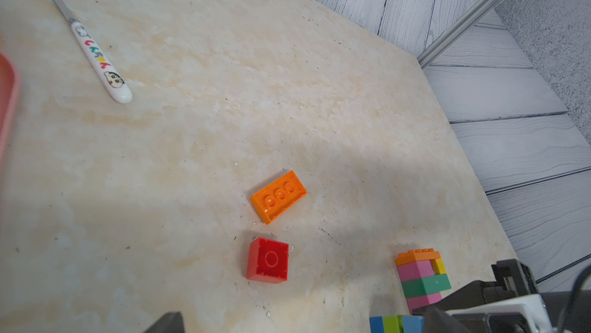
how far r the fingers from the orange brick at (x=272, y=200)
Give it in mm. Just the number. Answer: 175
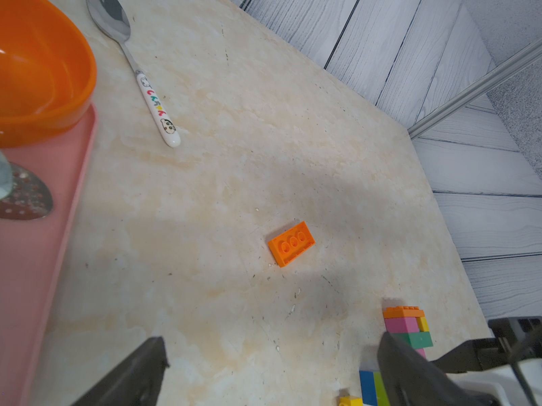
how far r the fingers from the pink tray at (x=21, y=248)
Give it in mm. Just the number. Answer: 169
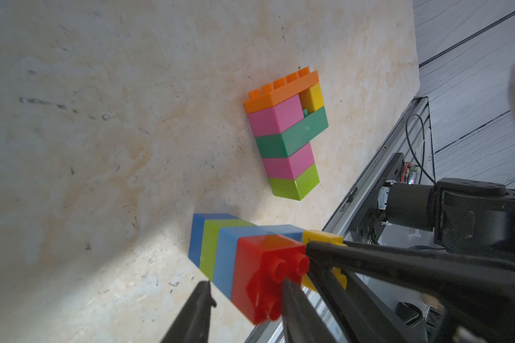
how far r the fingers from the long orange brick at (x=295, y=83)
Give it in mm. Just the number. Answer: 133
